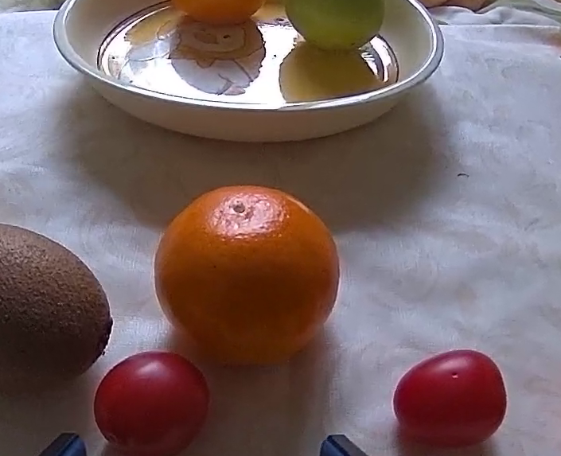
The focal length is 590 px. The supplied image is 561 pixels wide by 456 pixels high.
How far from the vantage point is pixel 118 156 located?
0.25 metres

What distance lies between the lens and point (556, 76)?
1.129 feet

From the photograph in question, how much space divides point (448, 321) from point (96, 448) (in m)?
0.12

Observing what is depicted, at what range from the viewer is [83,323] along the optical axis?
6.26 inches

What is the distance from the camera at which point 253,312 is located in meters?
0.16

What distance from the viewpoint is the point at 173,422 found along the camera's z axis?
0.486 feet

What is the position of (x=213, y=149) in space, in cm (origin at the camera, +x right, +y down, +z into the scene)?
(-2.8, -3.4, 25.6)

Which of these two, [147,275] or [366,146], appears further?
[366,146]

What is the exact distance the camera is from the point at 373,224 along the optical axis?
23.1cm

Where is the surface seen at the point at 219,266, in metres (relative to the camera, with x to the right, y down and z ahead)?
(-0.017, 0.010, 0.162)

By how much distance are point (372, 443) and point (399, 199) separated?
0.357 ft

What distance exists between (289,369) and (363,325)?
0.102ft

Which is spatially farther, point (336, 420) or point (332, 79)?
point (332, 79)

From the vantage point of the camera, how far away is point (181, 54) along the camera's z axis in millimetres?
303

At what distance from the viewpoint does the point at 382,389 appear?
18.1cm

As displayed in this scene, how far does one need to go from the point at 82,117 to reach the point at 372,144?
0.442 feet

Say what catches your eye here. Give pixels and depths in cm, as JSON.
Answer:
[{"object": "tomato", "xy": [152, 403], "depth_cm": 14.8}]

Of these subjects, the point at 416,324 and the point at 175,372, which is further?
the point at 416,324
